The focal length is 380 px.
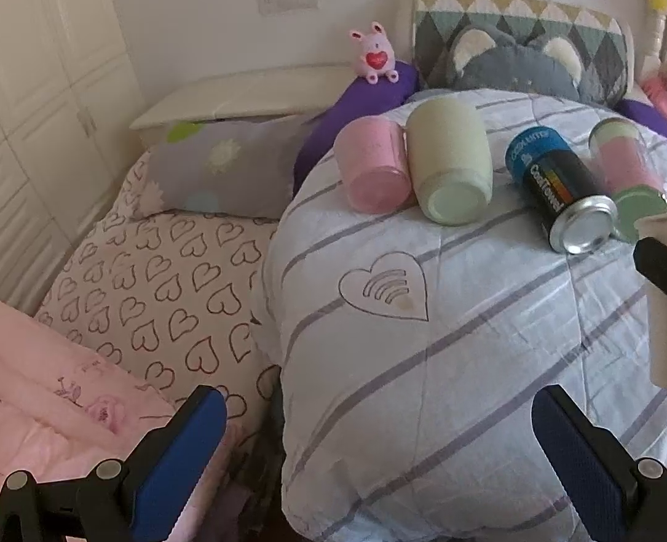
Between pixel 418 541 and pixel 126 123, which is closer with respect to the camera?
pixel 418 541

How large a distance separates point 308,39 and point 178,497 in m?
1.53

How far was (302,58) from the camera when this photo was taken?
4.425ft

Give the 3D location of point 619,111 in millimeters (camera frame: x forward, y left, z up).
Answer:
(761, -775, 457)

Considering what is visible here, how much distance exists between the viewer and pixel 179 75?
156.4cm

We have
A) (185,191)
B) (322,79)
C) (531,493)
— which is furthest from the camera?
(322,79)

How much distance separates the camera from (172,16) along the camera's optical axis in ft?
4.31

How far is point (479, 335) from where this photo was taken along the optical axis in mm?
233

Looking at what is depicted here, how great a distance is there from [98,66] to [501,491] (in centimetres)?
204.8

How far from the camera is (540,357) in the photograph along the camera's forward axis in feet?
0.70

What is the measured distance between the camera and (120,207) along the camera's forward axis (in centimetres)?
124.5

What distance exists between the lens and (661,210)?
8.91 inches

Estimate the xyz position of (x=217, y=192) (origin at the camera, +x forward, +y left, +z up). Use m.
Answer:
(1.053, 0.339, 0.226)

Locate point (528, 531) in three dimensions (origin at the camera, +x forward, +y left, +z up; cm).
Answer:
(16.0, -10.9, -15.2)

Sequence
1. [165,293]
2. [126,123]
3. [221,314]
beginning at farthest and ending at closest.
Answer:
1. [126,123]
2. [165,293]
3. [221,314]

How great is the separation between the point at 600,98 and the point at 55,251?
2.16 meters

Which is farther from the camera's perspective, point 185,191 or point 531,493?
point 185,191

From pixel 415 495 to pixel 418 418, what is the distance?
51mm

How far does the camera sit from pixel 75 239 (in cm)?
150.8

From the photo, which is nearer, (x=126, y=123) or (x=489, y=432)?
(x=489, y=432)

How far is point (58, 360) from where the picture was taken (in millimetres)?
587

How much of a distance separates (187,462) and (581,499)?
0.333ft

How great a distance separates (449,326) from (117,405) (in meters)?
0.55
